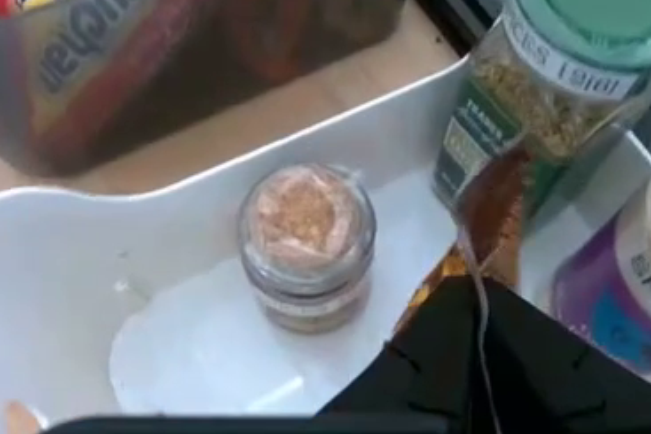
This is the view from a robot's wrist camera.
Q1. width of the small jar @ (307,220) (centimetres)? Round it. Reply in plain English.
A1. The small jar @ (307,220) measures 4 cm across.

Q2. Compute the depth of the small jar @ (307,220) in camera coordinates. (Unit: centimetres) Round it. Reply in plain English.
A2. The camera is separated from the small jar @ (307,220) by 16 cm.

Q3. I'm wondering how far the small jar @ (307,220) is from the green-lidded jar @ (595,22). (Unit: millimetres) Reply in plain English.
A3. The estimated distance from the small jar @ (307,220) to the green-lidded jar @ (595,22) is 87 mm.

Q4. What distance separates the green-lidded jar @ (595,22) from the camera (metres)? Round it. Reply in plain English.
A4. From the lens, the green-lidded jar @ (595,22) is about 0.13 m away.

